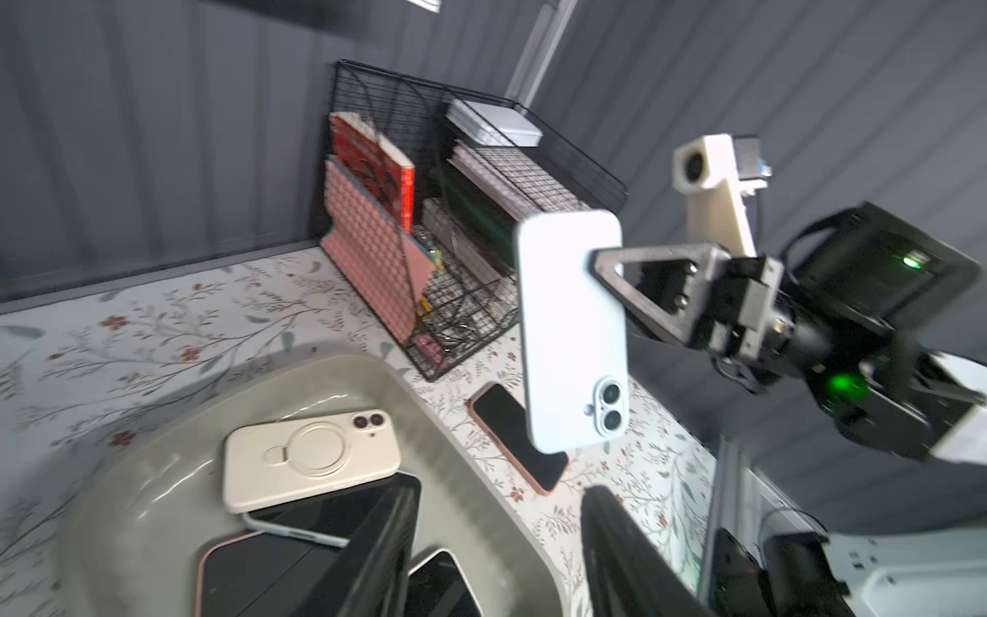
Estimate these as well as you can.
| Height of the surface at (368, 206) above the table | 5 in |
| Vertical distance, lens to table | 16 in |
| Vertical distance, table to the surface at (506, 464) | 0 in |
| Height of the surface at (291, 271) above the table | 0 in |
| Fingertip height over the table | 12 in |
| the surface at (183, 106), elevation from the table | 7 in |
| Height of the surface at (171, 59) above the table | 8 in |
